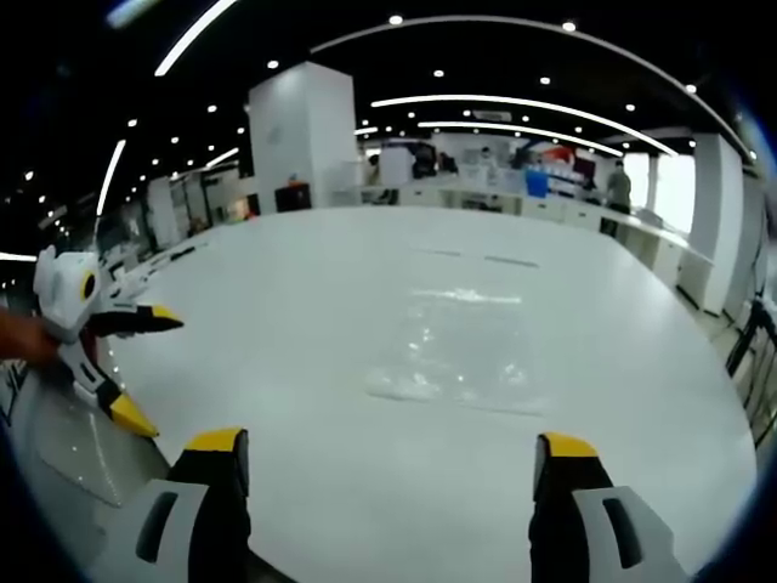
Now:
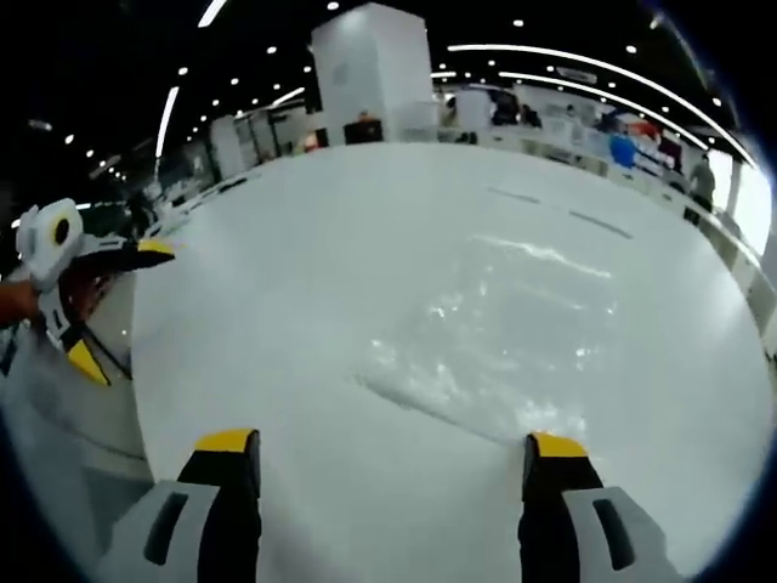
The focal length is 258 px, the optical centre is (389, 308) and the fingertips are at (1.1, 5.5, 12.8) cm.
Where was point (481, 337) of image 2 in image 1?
[435, 366]
